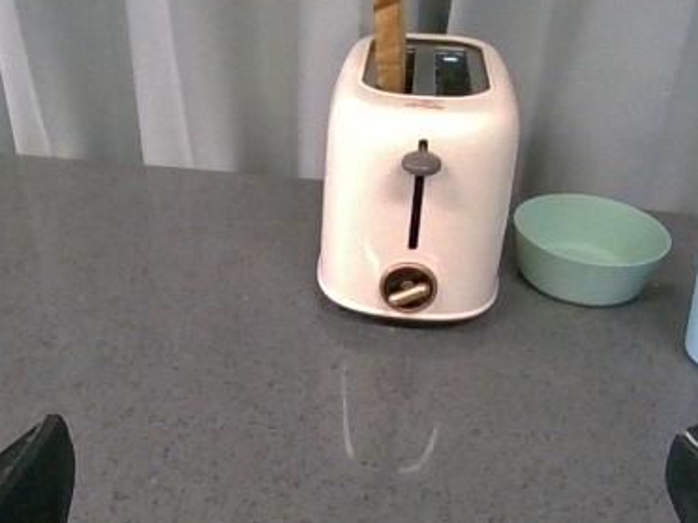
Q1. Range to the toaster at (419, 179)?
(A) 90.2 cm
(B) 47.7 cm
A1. B

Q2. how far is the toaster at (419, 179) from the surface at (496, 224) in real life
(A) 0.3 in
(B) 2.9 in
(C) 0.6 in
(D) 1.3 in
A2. B

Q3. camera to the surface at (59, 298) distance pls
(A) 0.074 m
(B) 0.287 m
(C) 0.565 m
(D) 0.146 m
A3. C

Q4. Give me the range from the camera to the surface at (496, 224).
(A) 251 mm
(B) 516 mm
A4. B

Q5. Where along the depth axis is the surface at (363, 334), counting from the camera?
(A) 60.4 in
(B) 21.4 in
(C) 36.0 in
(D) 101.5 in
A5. B

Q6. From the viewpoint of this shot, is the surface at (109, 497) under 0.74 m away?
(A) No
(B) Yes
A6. B

